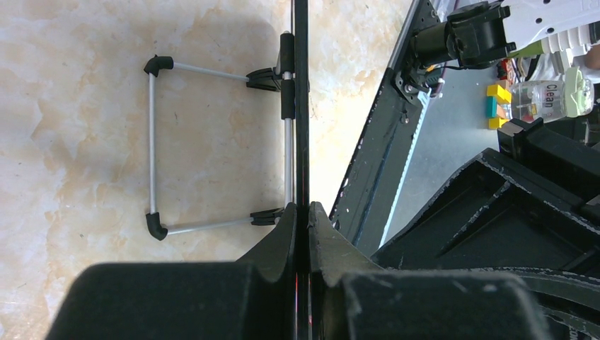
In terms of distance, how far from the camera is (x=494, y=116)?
76.7 cm

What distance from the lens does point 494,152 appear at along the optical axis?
15.0 cm

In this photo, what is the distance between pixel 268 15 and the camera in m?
0.337

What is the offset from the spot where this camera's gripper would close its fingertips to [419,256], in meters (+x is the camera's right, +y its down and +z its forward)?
(0.058, 0.024, 0.004)

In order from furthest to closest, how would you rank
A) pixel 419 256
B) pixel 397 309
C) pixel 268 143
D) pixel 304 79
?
pixel 268 143
pixel 419 256
pixel 304 79
pixel 397 309

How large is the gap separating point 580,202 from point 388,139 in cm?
38.1

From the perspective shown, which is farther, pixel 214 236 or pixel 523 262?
pixel 214 236

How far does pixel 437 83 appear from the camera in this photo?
0.584 meters

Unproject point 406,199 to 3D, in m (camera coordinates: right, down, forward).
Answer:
(0.176, 0.051, 0.531)

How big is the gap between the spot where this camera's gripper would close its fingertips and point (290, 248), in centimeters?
6.0

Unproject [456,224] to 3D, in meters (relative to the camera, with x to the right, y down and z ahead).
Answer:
(0.075, 0.027, 0.151)

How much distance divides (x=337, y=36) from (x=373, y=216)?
266 mm

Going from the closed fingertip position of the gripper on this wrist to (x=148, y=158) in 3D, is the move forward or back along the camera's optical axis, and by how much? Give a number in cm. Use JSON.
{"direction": "forward", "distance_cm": 11.3}

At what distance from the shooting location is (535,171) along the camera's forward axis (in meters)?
0.140

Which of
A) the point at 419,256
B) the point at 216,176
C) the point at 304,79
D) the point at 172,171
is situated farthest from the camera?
the point at 216,176

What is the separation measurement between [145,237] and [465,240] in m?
0.246

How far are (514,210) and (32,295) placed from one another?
30.9 cm

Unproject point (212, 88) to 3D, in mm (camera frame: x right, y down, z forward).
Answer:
(-90, -79, 298)

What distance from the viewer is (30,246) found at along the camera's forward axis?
0.214m

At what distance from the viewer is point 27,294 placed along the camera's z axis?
21.4cm

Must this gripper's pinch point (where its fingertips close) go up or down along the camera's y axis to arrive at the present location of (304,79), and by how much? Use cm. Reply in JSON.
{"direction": "up", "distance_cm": 5.6}

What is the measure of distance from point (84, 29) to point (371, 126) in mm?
357

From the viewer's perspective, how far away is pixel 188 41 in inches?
11.06

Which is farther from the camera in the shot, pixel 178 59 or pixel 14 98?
pixel 178 59

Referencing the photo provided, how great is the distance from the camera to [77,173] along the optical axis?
23.0cm

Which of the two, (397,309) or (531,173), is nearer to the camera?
(397,309)
